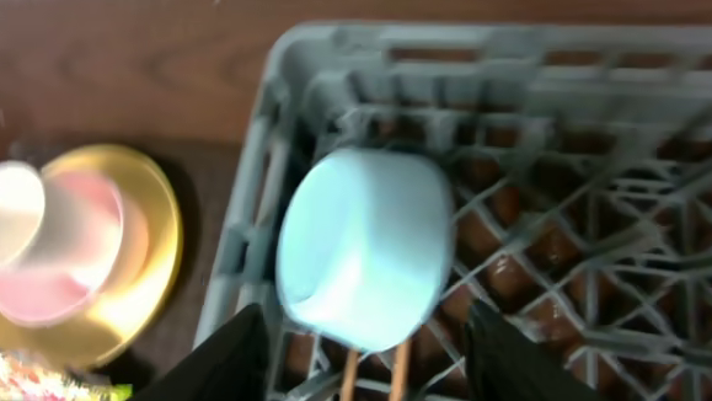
[request] If the robot picked up the plate seen at (x=81, y=343) and carried it over to the white bowl seen at (x=365, y=251), would it move up or down in the image?
[reply] up
[request] Answer right or left: which side of the gripper is the plate seen at (x=81, y=343) on in the image?
[reply] left
[request] gripper needs to back off from the grey rack seen at (x=652, y=83) — up or down in the frame?
[reply] down
[request] Tell me which way the grey rack seen at (x=652, y=83) should move sideways to be centred in the frame.
[reply] left
